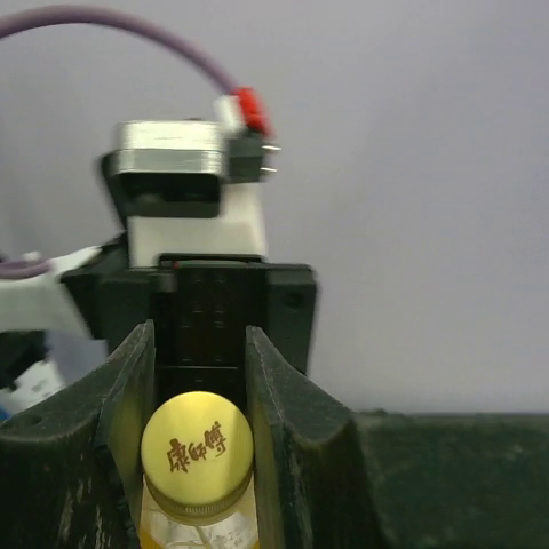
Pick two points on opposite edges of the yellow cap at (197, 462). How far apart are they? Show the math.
True span ≈ 3.1 cm
Edge pixels: (197, 391), (197, 523)
Span in pixels = 523 - 391 = 132 px
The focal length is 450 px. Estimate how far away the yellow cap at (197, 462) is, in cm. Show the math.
Depth = focal length × true span / span in pixels = 450 × 3.1 / 132 = 10.6 cm
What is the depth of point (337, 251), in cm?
67.1
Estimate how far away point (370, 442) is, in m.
0.038
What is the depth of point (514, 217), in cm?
62.0
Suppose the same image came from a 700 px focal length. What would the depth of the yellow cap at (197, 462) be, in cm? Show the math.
Depth = focal length × true span / span in pixels = 700 × 3.1 / 132 = 16.4 cm
